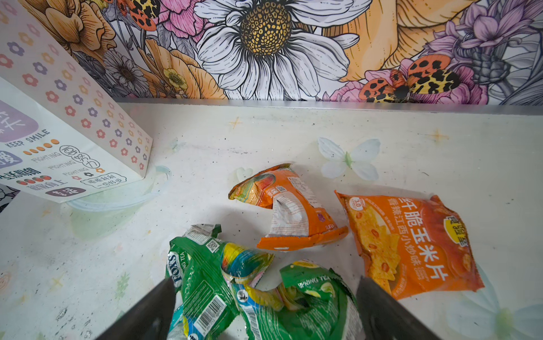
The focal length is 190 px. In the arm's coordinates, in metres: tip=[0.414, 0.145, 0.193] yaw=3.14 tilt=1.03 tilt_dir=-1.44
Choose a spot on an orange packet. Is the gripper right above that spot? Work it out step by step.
Orange packet: at (413, 247)
Spot straight below the gripper: (293, 297)
Offset right in the picture ~ 0.141 m
Offset up in the picture ~ 0.044 m
Picture right, in the arm's axes = (cos(yaw), sin(yaw)) = (cos(3.14), sin(3.14)) = (-1.000, 0.002)
Picture up, in the arm's axes = (-sin(yaw), cos(yaw)) = (-0.002, -1.000)
Move = offset right * picture right + offset up * picture up = 0.141 * (-1.000, 0.002) + 0.044 * (-0.002, -1.000) = (-0.141, -0.044) m
New position = tip + move = (0.414, 0.145) + (-0.141, -0.044) = (0.273, 0.101) m
Distance to move = sqrt((-0.141)**2 + (-0.044)**2) = 0.148 m
Lined up (within 0.02 m)? 0.148 >= 0.02, so no
